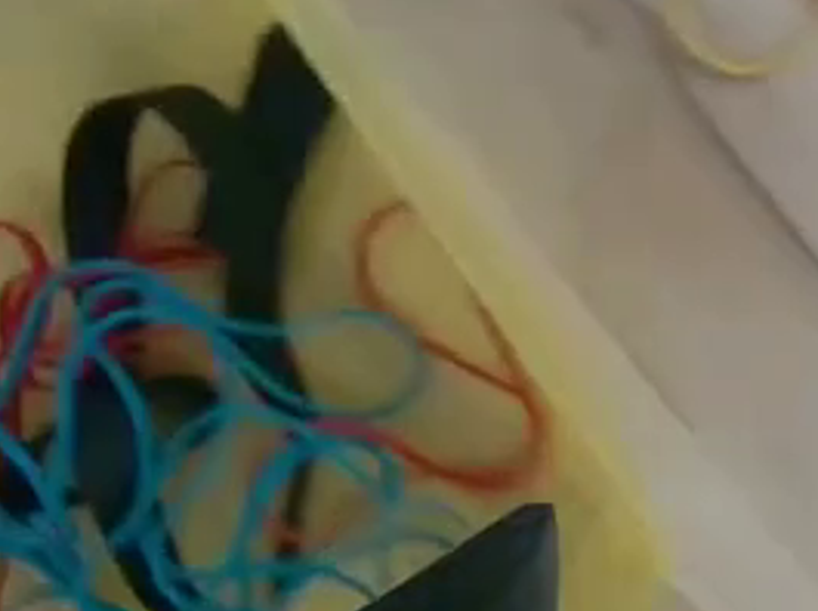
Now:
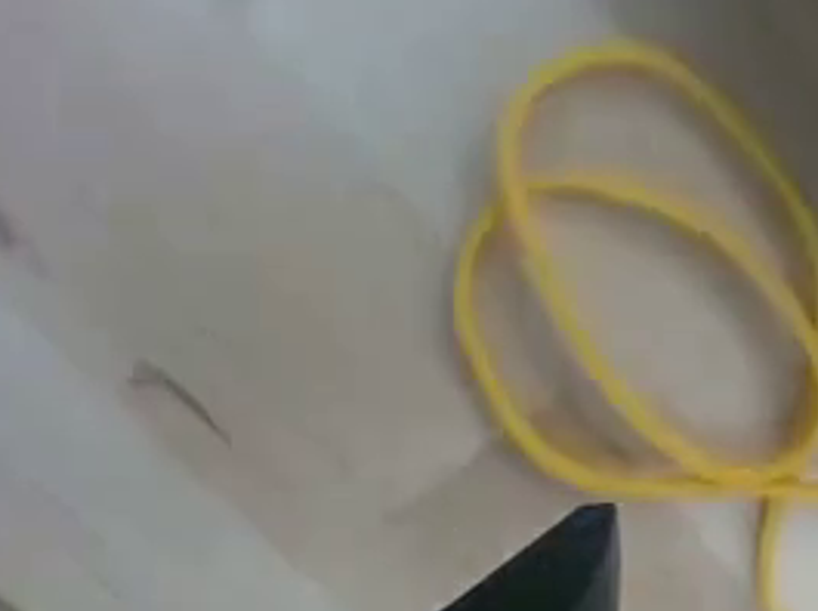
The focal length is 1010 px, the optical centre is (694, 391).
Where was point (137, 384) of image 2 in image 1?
out of view
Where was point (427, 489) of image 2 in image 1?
out of view
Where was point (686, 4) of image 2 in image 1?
out of view
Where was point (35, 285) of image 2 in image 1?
out of view
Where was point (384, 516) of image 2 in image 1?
out of view
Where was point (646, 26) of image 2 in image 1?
out of view
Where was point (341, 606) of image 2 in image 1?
out of view
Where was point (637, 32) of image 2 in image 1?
out of view
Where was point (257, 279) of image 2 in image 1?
out of view
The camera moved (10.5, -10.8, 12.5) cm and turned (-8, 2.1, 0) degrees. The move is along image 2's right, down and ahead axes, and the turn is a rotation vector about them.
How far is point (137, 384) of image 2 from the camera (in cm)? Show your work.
Same point in image 1: out of view, so can't triangulate
Estimated depth ≈ 12.1 cm
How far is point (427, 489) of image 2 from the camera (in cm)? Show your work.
Same point in image 1: out of view, so can't triangulate
Estimated depth ≈ 12.8 cm
